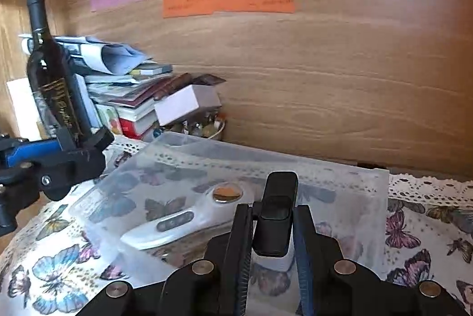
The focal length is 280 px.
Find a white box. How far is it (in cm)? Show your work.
Location: (192, 98)
Opposite edges: (181, 88), (190, 115)
Apparent size = sqrt((190 - 181)**2 + (115 - 88)**2) = 28 px
Actual size ~ 3.7 cm
Depth = focal length * actual size / apparent size = 280 * 3.7 / 28 = 37.0 cm
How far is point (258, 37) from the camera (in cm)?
35.6
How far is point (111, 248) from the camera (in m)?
0.247
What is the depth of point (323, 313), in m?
0.065
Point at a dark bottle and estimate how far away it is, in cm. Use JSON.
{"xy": [49, 74], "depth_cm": 26.8}
